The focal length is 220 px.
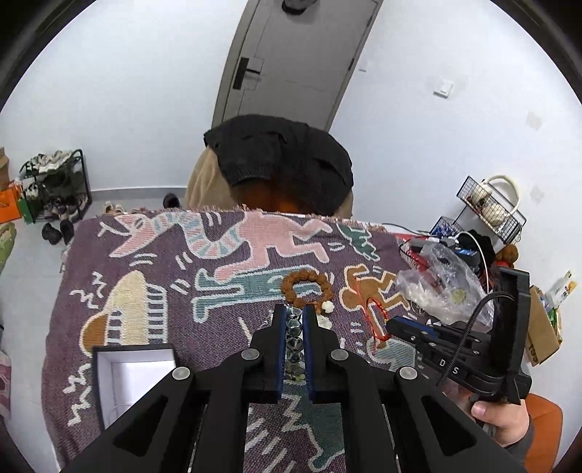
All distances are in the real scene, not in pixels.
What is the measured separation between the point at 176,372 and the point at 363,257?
0.48 metres

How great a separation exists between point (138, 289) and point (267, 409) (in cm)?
25.3

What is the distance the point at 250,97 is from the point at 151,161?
849mm

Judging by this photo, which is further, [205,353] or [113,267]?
[113,267]

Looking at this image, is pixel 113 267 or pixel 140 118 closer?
pixel 113 267

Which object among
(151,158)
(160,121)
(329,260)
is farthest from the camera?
(151,158)

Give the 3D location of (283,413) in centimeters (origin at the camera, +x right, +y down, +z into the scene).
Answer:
(-1.1, 20.1, 23.0)

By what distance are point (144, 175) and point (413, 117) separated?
1.83 metres

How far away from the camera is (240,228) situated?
425 mm

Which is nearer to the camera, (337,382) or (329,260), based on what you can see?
(337,382)

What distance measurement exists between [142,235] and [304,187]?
18.55 inches

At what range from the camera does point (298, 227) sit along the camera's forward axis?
1.567 ft

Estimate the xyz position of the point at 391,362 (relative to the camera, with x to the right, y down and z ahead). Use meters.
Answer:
(0.169, 0.187, 0.325)

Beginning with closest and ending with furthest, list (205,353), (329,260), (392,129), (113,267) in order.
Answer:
(205,353) < (113,267) < (329,260) < (392,129)

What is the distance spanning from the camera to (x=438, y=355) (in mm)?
147

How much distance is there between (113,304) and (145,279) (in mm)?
68

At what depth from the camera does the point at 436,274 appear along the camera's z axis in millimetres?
446

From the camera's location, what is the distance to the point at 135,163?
1258 mm

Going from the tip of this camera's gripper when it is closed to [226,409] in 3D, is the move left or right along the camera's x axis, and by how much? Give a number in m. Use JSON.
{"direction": "left", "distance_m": 0.019}

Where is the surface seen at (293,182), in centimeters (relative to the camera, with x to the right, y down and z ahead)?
(0.0, -21.3, 65.5)

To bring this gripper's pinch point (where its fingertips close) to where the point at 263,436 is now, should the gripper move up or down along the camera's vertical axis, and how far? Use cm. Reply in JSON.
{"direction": "down", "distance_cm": 18.5}

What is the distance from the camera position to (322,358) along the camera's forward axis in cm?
7.8

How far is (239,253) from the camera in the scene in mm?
400

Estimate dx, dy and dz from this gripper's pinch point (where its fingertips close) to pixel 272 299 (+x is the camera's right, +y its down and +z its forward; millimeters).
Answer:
(-33, 40, 221)

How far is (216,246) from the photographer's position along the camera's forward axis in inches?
15.46

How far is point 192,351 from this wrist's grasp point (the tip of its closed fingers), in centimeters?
20.2

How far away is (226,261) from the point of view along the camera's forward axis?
379mm
